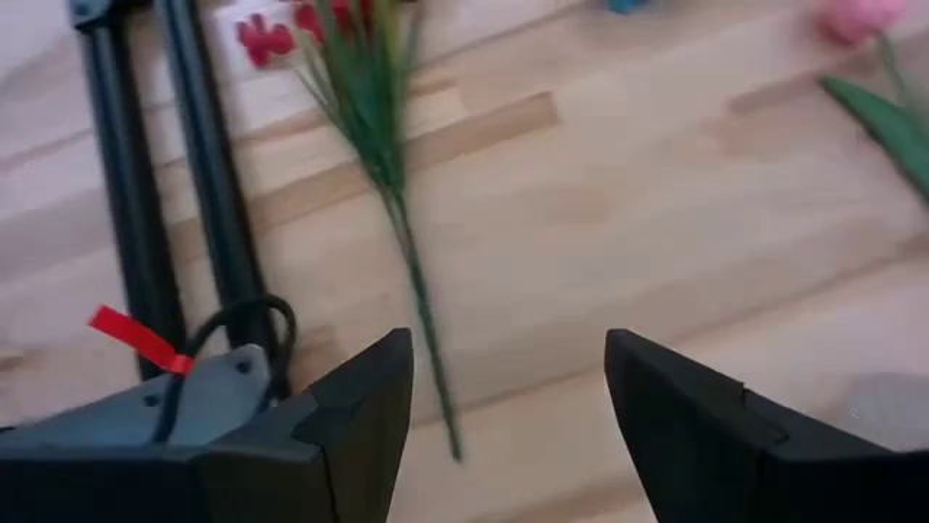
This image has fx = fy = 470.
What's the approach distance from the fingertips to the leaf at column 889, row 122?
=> Approx. 179 mm.
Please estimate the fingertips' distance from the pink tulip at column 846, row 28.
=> Approx. 308 mm.
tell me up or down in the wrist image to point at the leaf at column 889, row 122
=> Up.
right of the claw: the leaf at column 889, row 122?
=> Yes.
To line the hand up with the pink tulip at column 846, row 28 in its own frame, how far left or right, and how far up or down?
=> 209 mm right / 93 mm up.
